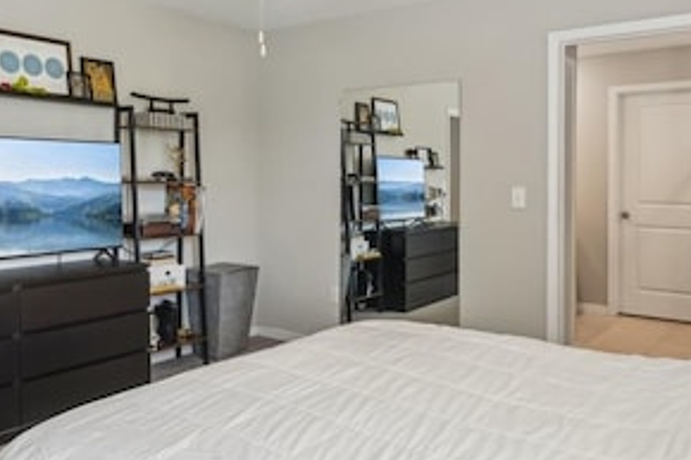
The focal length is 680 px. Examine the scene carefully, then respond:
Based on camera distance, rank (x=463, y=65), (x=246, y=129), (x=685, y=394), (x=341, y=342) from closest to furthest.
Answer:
(x=685, y=394)
(x=341, y=342)
(x=463, y=65)
(x=246, y=129)

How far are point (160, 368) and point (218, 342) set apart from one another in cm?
41

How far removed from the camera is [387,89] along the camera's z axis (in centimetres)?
465

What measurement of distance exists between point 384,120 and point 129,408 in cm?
329

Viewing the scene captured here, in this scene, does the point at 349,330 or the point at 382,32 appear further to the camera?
the point at 382,32

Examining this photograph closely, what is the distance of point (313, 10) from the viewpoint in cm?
459

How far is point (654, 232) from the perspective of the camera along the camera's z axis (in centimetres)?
608

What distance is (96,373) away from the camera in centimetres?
355

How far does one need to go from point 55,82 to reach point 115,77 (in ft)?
1.44

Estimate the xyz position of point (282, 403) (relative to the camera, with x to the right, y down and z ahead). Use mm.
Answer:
(-176, 455, 1837)

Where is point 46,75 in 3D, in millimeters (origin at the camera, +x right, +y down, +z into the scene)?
(-1754, -907, 3748)

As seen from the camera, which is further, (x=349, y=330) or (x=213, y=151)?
(x=213, y=151)

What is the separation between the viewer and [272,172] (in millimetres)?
5233

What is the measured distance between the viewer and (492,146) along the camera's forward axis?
13.9 ft

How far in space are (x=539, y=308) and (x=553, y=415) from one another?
7.76ft

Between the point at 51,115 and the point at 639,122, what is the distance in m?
4.78

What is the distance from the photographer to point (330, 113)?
493 cm

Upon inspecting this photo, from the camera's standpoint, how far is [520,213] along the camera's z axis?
4.17m

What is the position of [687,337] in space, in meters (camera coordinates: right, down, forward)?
(2.55, 0.78, 5.52)

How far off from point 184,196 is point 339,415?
10.1 feet

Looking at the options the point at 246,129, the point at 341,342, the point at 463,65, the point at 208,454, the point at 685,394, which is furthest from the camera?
the point at 246,129

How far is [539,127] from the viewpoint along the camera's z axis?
13.3 ft

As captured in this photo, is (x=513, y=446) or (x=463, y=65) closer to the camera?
(x=513, y=446)
